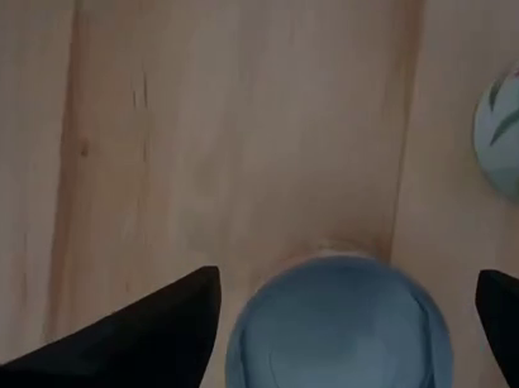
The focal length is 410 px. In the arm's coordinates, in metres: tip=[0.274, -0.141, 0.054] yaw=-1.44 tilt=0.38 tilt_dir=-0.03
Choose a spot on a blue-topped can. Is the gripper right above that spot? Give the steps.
Blue-topped can: pixel (339, 350)
Spot straight below the gripper: (358, 292)
Error right in the image ≈ -0.005 m
Error up in the image ≈ -0.015 m
Image right, in the arm's axes = (cos(yaw), sin(yaw)) = (cos(-1.44), sin(-1.44)) = (0.130, -0.991)
Image up, in the arm's axes = (-sin(yaw), cos(yaw)) = (0.991, 0.130)
Move = error right · image right + error up · image up = -0.005 · (0.130, -0.991) + (-0.015) · (0.991, 0.130) = (-0.016, 0.003) m
Target = tip + move = (0.274, -0.141) + (-0.016, 0.003) = (0.258, -0.138) m
Length of the move = √((-0.016)² + 0.003²) = 0.016 m
Lined up (within 0.02 m)? 0.016 < 0.02, so yes
